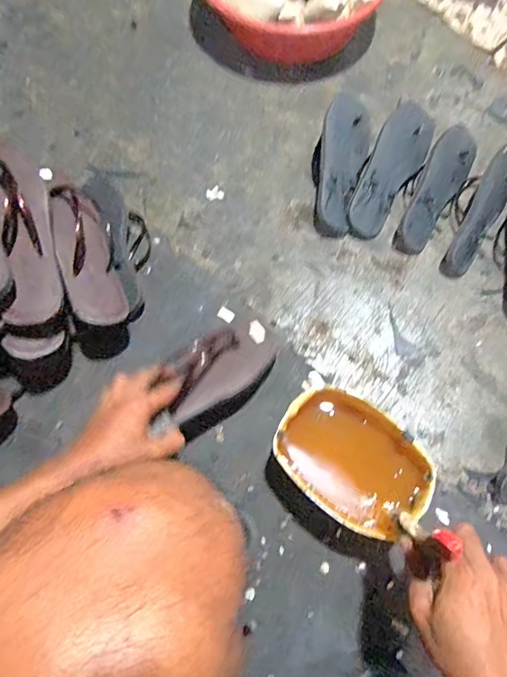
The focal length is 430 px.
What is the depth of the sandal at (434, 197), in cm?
72.2
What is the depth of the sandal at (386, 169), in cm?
73.3
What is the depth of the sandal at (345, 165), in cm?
73.5
